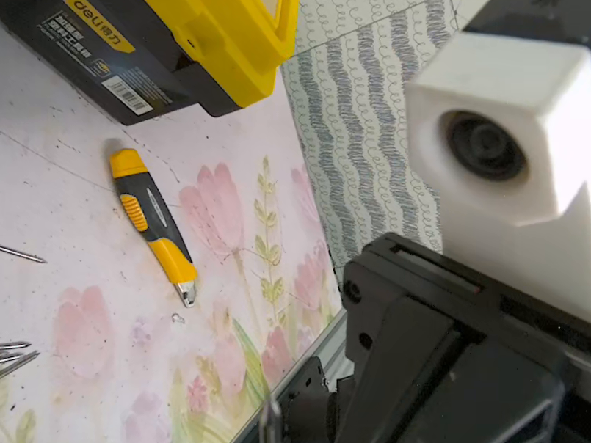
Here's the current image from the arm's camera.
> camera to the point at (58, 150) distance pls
~0.394 metres
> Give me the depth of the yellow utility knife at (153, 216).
~0.444 metres
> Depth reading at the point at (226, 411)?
~0.519 metres
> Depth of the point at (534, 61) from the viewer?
~0.093 metres
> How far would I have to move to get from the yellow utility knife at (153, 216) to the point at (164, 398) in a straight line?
~0.152 metres
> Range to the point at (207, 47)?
~0.345 metres
